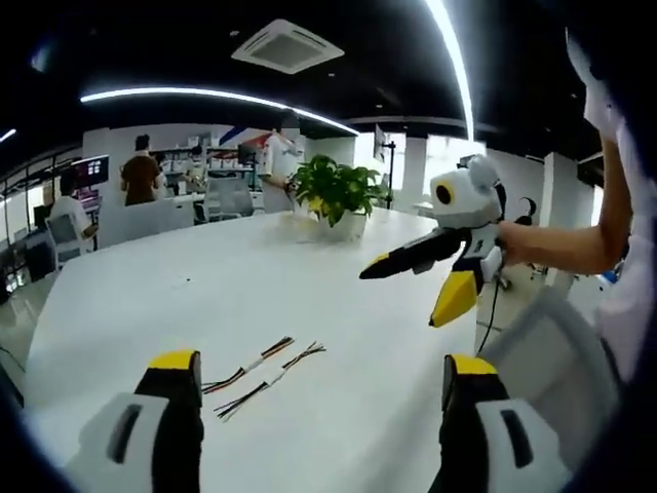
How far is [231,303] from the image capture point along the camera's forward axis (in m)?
0.39

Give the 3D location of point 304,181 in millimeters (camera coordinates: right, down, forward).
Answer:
(-82, -282, 791)

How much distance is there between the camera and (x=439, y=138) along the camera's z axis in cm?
466.3

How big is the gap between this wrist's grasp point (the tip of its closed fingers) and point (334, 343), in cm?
21.2

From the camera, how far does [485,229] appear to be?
175 millimetres

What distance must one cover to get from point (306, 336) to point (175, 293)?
0.32 meters

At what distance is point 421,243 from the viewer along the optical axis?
0.22m

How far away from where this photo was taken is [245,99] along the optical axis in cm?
341.1

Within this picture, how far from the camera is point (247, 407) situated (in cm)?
19.3

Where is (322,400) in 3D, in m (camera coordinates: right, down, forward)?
(-0.003, 0.173, 0.217)

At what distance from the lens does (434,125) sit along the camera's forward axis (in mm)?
4541

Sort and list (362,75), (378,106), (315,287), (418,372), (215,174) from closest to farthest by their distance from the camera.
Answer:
(418,372) → (315,287) → (362,75) → (378,106) → (215,174)

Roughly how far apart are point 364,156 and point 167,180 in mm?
5416

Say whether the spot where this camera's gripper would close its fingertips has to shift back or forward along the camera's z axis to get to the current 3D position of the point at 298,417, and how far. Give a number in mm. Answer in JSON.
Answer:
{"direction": "forward", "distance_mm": 66}

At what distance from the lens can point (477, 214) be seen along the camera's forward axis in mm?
176

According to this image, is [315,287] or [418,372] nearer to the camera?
[418,372]

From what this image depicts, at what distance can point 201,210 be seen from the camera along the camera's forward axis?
259.4cm

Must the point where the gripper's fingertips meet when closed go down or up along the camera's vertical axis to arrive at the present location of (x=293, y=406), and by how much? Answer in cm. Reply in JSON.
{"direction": "down", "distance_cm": 12.5}

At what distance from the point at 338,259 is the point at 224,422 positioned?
21.43 inches

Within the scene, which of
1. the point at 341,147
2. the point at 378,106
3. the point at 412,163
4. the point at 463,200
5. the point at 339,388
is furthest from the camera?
the point at 341,147

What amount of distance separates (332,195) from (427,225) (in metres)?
0.94

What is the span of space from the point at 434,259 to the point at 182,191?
5.46 meters

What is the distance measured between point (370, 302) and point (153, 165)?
8.287ft

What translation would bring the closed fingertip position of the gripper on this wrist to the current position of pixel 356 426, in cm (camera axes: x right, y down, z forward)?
(3.7, 13.8, 5.7)

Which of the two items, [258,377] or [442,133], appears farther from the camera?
[442,133]

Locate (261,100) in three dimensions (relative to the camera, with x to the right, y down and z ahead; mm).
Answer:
(-1371, -3294, 3586)
